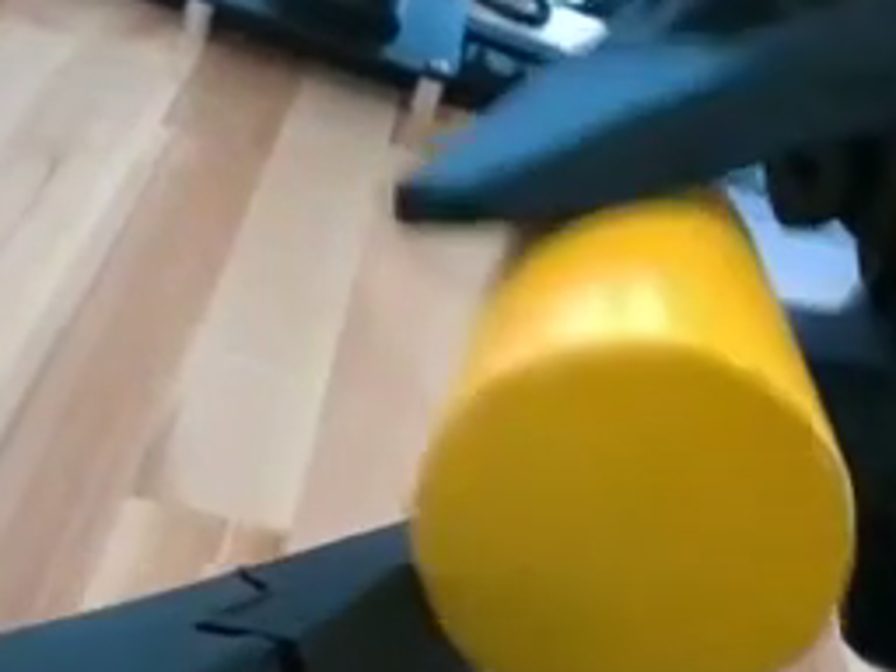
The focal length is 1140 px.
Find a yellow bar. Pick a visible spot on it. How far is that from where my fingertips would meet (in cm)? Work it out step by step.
Where the fingertips would meet: pixel (704, 564), depth ≈ 11.0 cm
Yellow bar: pixel (631, 530), depth ≈ 7.4 cm
Forward = object depth − fingertip depth = 7.4 − 11.0 = -3.6 cm
Right of the fingertips ≈ -0.8 cm
Down from the fingertips ≈ -0.8 cm
Distance = √(forward² + right² + down²) = √((-3.6)² + (-0.8)² + (-0.8)²) = 3.8 cm
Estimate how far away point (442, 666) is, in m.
0.082
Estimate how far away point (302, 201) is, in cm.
44.3
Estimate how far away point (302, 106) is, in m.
0.497
